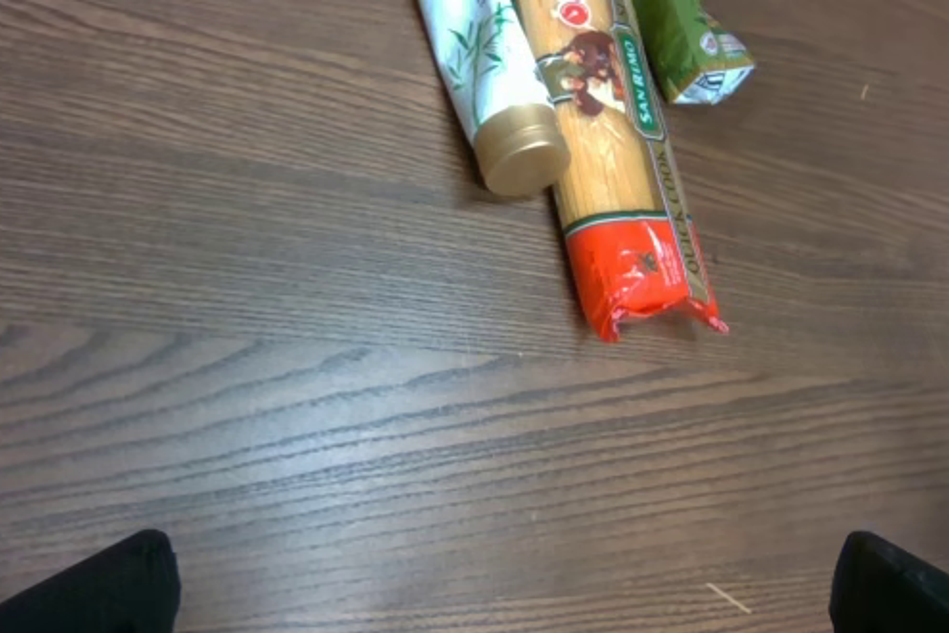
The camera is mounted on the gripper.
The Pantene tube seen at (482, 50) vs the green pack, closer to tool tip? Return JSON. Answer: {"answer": "Pantene tube"}
